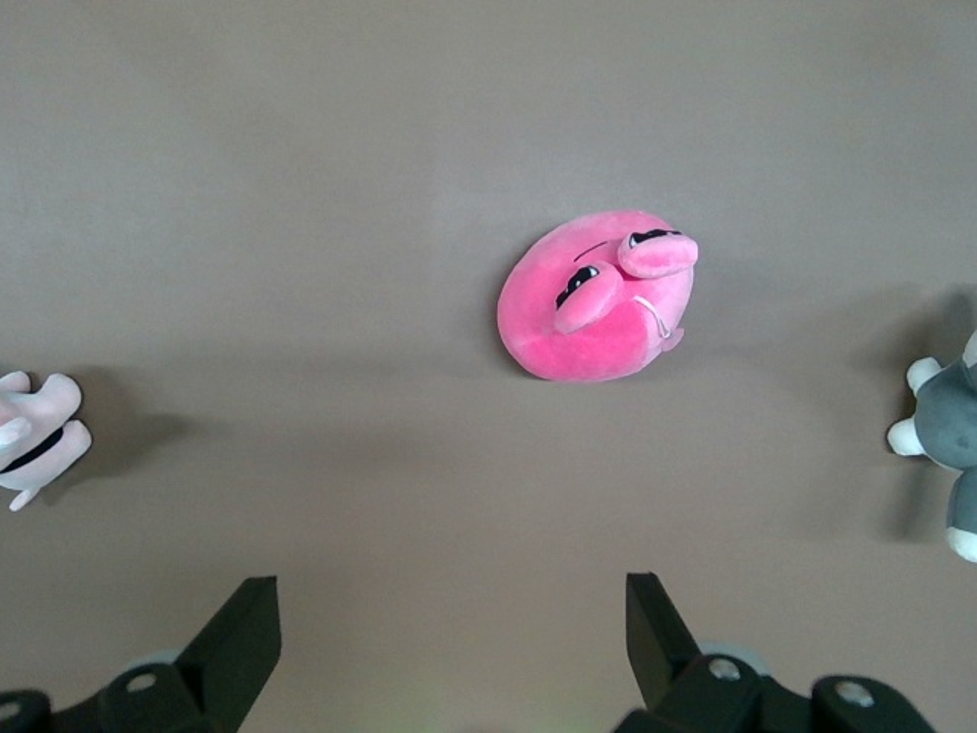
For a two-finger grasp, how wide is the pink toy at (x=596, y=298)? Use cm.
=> 17.6 centimeters
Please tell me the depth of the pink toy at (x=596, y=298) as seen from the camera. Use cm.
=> 46.1 centimeters
